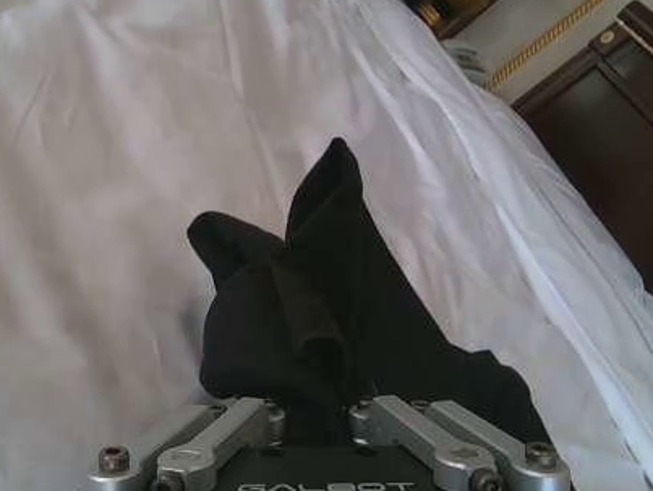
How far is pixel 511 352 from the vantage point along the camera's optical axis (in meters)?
0.64

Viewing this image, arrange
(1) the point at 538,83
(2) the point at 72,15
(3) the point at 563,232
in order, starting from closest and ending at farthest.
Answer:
(2) the point at 72,15
(3) the point at 563,232
(1) the point at 538,83

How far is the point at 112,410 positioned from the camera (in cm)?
20.1

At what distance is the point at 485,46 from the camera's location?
2.70m

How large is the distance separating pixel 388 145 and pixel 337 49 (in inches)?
7.28

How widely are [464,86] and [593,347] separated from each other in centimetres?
69.6

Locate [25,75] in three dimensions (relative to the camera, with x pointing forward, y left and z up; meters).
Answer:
(0.283, 0.139, 0.078)

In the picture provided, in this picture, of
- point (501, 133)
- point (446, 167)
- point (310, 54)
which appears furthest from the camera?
point (501, 133)

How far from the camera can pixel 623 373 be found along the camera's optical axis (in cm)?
81.9

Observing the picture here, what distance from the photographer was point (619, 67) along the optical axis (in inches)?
87.17

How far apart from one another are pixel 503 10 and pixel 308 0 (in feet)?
6.74

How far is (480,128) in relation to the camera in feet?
3.81

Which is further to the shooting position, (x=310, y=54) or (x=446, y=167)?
(x=446, y=167)

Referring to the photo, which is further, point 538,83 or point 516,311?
point 538,83

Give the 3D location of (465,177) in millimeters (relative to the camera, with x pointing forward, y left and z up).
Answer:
(981, -207, 102)

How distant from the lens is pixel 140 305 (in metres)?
0.24

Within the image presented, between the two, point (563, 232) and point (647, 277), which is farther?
point (647, 277)

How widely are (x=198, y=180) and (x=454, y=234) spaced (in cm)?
47.6

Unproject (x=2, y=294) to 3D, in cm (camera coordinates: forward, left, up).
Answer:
(19.7, 10.4, -1.6)

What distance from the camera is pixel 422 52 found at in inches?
53.44

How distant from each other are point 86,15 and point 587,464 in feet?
1.84

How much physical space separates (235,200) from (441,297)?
0.923ft

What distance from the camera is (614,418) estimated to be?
77.1 centimetres
